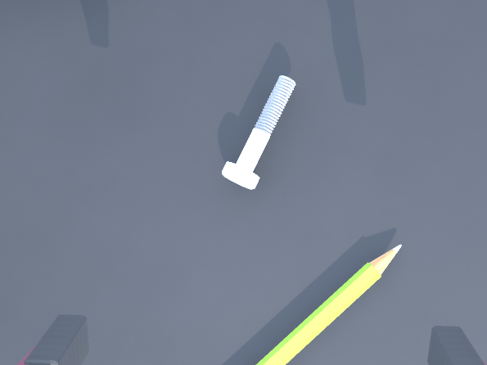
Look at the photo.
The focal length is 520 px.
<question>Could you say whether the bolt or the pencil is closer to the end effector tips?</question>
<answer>pencil</answer>
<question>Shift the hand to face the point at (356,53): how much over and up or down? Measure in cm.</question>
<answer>right: 4.1, up: 7.2</answer>
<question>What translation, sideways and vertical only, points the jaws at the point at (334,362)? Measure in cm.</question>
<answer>right: 2.8, down: 4.1</answer>
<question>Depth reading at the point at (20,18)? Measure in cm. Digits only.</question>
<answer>25.6</answer>
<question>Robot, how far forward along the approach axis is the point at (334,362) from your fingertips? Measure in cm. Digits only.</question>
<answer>4.7</answer>
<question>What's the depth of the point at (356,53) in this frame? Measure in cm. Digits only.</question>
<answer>22.6</answer>
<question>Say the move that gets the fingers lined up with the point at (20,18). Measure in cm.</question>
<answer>left: 11.8, up: 8.8</answer>
